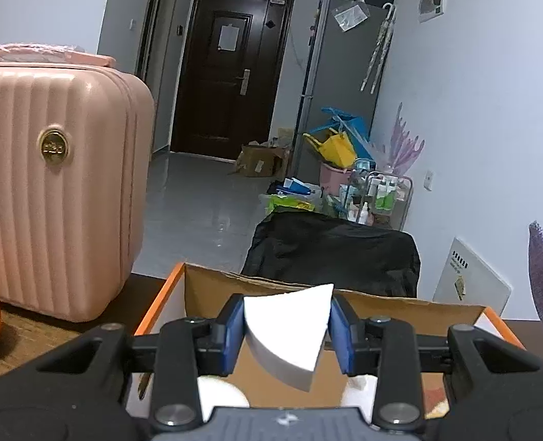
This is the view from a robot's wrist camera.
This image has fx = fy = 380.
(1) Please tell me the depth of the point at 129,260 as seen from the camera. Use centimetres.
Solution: 37.2
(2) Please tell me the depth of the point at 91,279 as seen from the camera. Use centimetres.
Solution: 30.2
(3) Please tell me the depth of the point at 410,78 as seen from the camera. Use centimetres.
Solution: 204.8
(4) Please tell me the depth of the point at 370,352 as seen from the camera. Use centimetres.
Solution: 9.8
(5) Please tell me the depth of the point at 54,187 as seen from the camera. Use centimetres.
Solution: 26.9
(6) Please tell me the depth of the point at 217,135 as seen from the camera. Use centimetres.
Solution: 454.9
